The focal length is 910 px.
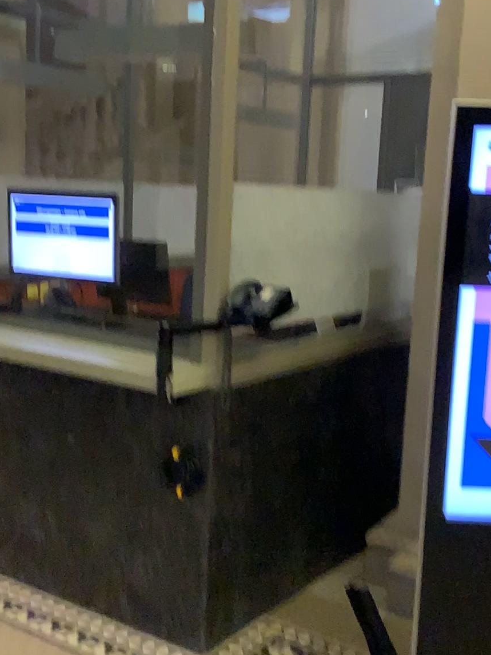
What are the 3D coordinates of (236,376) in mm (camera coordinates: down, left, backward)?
(159, 28, -2962)

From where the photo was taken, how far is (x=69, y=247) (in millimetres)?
3657

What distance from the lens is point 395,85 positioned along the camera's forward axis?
401 centimetres

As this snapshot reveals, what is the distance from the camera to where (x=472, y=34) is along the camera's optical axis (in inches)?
123

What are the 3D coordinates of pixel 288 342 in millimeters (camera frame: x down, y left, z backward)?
(53, -153, -3244)

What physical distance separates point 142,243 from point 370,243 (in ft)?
4.44

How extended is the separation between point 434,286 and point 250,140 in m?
1.47

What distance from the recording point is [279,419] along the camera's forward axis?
330 centimetres

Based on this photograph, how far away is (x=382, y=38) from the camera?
3.97m

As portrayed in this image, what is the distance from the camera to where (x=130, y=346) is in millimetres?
3034

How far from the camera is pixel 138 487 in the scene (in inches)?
125

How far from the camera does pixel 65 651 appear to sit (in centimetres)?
309

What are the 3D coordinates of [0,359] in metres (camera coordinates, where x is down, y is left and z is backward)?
(0.12, 0.89, -3.35)

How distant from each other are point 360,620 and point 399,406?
89cm

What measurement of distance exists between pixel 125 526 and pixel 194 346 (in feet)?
2.56

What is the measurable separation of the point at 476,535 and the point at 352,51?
224cm

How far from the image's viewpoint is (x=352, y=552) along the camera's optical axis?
3.88 m
